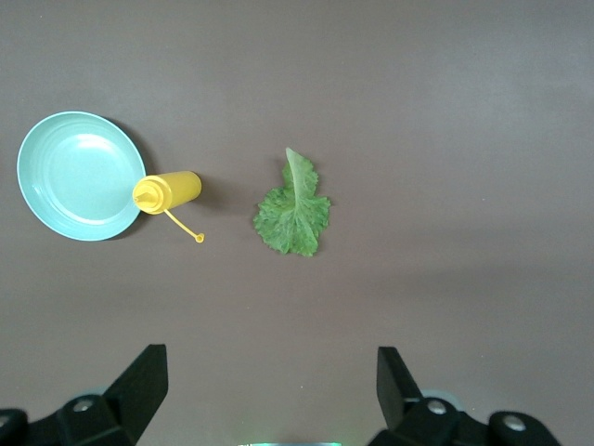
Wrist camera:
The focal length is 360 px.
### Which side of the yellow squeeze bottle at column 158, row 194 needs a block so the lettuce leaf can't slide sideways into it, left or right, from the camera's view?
Right

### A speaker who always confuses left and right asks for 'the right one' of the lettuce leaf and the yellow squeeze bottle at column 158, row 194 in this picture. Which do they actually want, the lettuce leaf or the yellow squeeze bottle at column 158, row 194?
The yellow squeeze bottle

